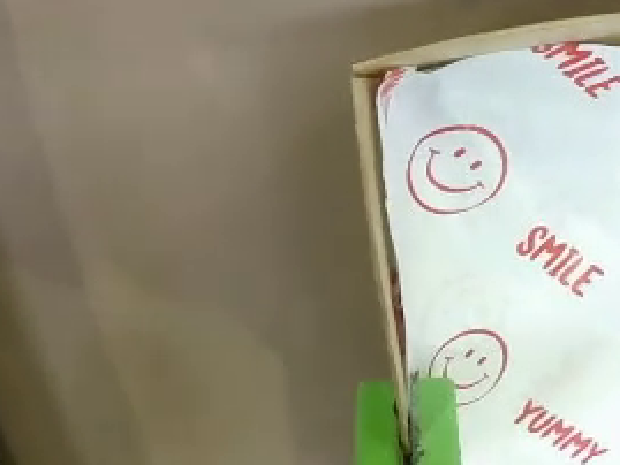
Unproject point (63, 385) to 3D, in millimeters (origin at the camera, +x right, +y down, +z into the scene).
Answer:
(-54, 34, 175)

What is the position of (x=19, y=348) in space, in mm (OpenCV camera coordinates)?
(-63, 25, 172)

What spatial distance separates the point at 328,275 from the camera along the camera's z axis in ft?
0.53

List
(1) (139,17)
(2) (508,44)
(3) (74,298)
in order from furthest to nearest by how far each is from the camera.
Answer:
(3) (74,298)
(1) (139,17)
(2) (508,44)

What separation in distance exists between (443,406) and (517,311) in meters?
0.03

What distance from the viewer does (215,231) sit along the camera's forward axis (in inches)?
6.25

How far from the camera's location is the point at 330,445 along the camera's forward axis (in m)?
0.18

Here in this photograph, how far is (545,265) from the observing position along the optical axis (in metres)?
0.15

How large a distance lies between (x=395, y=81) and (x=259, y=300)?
0.175ft

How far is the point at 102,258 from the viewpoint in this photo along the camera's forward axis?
16.2 cm

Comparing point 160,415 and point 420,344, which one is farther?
point 160,415

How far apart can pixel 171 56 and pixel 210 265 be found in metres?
0.04

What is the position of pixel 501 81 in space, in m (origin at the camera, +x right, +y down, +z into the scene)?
(0.032, -0.025, 0.136)

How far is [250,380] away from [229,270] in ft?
0.09

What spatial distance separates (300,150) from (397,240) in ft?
0.08

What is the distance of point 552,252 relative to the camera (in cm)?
14.7

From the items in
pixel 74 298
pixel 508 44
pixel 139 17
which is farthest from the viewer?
pixel 74 298

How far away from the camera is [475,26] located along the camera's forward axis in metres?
0.14

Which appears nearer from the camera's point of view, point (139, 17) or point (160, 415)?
point (139, 17)

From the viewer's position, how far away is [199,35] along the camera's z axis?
0.471ft

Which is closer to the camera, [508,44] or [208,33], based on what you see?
[508,44]

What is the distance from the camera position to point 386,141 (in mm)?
141
